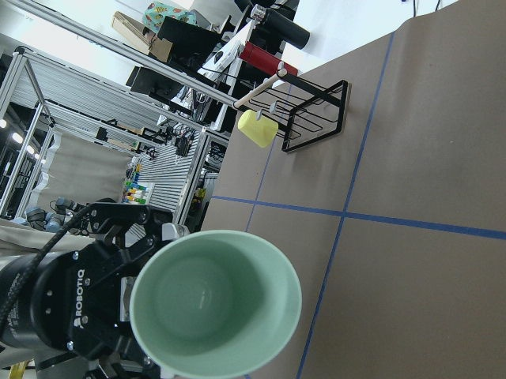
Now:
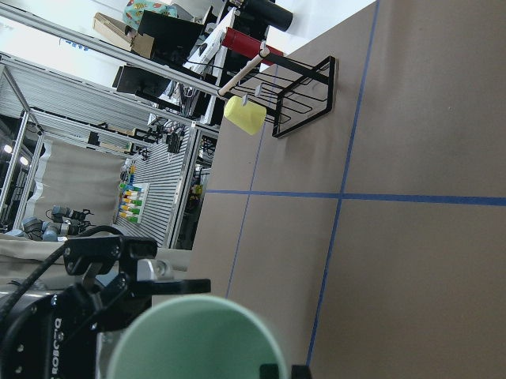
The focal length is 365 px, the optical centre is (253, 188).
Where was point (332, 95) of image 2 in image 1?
[342, 118]
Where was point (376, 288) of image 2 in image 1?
[370, 305]
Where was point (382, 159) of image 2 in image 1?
[385, 184]
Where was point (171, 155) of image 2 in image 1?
[179, 157]
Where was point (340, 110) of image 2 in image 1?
[349, 132]
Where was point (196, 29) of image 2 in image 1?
[214, 38]
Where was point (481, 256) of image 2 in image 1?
[470, 283]
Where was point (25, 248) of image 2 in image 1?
[29, 236]
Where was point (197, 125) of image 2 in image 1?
[207, 131]
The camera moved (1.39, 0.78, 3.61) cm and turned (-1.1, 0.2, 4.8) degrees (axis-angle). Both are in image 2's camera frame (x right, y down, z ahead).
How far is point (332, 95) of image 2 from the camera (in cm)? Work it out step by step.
Same point in image 1: (342, 118)
Lens distortion: small
With the camera's turn undone = (342, 118) rotated by (1.1, -0.2, -4.8) degrees = (335, 104)
Shift in y = 104 - 95 = 9 px, too small to triangulate
Estimated depth ≈ 78.0 cm
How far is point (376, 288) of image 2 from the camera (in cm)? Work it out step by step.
Same point in image 1: (370, 305)
Lens distortion: small
With the camera's turn undone = (370, 305) rotated by (1.1, -0.2, -4.8) degrees = (377, 287)
Shift in x = 377 - 376 = 1 px, too small to triangulate
Estimated depth ≈ 55.4 cm
